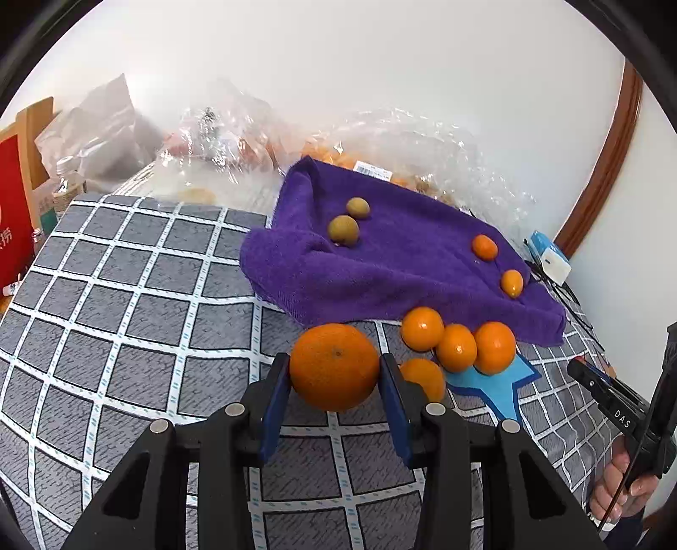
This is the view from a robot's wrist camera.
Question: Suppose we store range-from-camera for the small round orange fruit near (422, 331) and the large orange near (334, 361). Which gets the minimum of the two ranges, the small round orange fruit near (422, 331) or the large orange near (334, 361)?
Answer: The large orange

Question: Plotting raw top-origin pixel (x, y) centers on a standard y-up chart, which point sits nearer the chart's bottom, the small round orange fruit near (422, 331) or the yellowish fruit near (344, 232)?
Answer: The yellowish fruit

